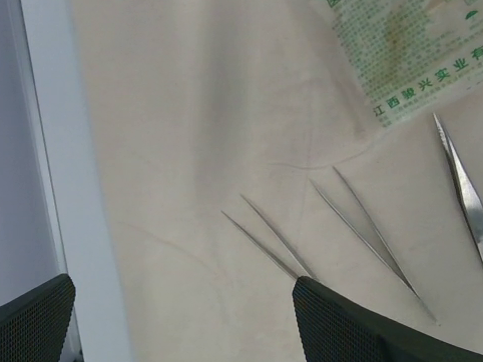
From the camera's perspective, if the gripper moves sideways to knock the thin metal instrument at x=478, y=223 aside, is the gripper side farthest from the thin metal instrument at x=478, y=223 its right or left?
Answer:
Left
Which way should the camera pan to push the green printed packet at x=421, y=42 out of the frame as quickly as possible: left or right?
Answer:
Left
